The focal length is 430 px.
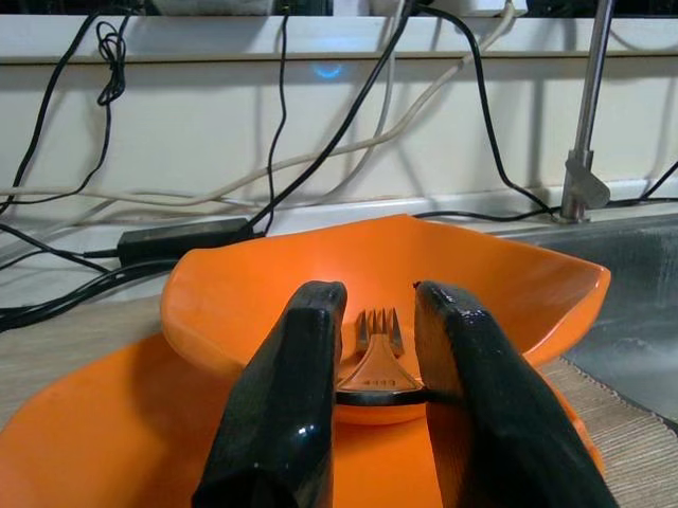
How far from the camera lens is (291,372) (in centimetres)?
6.3

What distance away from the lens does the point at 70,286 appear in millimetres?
397

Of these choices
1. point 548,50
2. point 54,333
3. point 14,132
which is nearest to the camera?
point 54,333

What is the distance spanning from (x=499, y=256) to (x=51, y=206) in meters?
0.451

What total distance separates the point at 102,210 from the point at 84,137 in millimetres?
78

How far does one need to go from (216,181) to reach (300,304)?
1.425ft

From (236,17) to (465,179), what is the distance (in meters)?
0.334

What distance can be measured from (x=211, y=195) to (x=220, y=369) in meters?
0.351

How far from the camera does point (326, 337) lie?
71 mm

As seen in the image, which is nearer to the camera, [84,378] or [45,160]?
[84,378]

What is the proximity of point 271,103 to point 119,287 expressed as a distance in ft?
0.818

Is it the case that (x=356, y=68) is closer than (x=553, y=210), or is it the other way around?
(x=356, y=68)

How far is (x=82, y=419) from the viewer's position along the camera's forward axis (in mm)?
200

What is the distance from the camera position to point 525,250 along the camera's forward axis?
24.2cm

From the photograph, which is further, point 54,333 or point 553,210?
point 553,210

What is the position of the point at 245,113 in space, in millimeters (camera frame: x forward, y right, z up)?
(468, -108, 159)

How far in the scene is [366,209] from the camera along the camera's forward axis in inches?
21.02

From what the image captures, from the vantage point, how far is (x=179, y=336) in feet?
0.538

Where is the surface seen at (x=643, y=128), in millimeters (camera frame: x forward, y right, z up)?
(601, 428, 185)

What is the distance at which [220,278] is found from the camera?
0.809 feet

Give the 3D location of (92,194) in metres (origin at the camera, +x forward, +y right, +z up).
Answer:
(0.443, -0.263, 0.067)

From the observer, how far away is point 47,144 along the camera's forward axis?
0.437 m

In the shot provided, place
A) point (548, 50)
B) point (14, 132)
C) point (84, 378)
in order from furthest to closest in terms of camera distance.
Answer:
1. point (548, 50)
2. point (14, 132)
3. point (84, 378)
